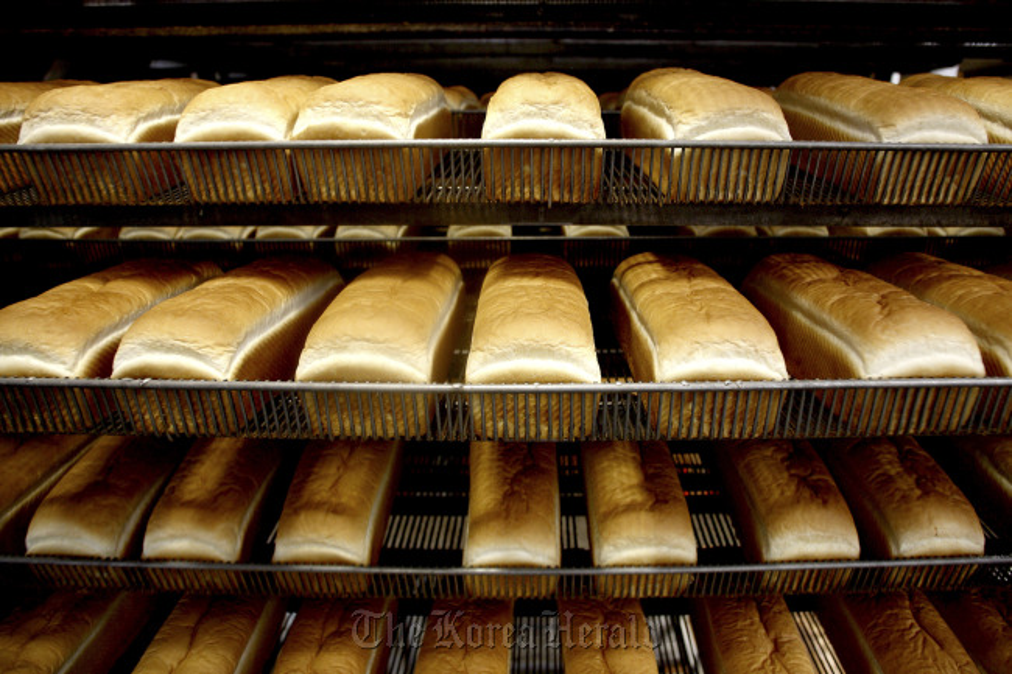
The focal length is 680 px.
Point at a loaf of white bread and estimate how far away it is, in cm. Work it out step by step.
Location: (855, 322)
Opposite edges: (743, 285), (983, 366)
Size in the image = sqrt((983 - 743)**2 + (366 - 285)**2) = 253 px
Real size ~ 24.0 cm
Depth = focal length * real size / size in the image = 680 * 24.0 / 253 = 64.5 cm
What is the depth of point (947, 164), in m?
0.590
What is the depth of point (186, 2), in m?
0.746
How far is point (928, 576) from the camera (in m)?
0.652
